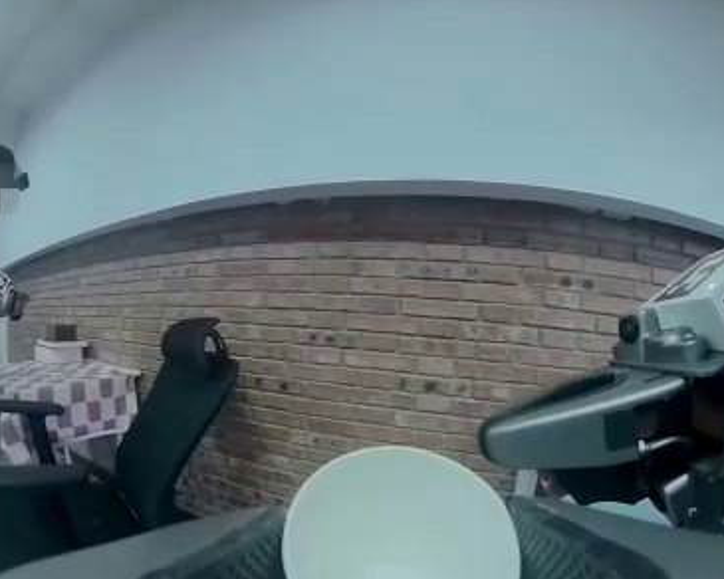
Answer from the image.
> What's the distance between the spot at (401, 556) and point (447, 248) in centimetres?
~90.5 cm
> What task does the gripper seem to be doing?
Holding a pale, round object
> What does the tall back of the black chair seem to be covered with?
Black fabric or mesh
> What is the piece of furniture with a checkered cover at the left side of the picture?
It is a table with a checkered tablecloth.
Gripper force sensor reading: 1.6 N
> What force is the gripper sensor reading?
1.6 N
